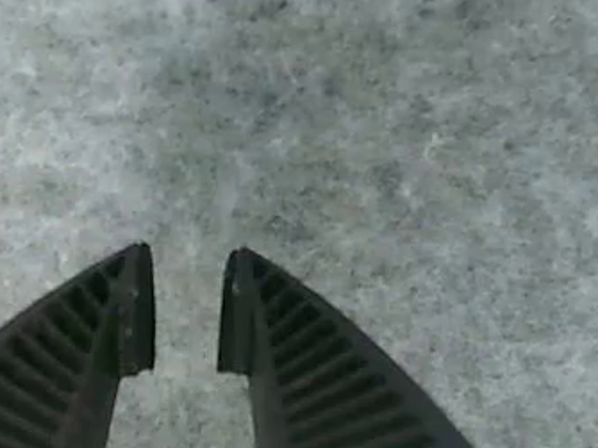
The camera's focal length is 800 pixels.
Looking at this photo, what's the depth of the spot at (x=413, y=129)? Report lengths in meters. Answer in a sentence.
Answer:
The camera sees the spot at (x=413, y=129) at a depth of 0.138 meters.
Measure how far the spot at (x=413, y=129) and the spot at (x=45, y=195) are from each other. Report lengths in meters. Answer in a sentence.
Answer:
The straight-line distance between the spot at (x=413, y=129) and the spot at (x=45, y=195) is 0.063 meters.
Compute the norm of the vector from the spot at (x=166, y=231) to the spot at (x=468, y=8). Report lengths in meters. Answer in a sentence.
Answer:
Taking depth into account, the spot at (x=166, y=231) and the spot at (x=468, y=8) are 0.063 meters apart.
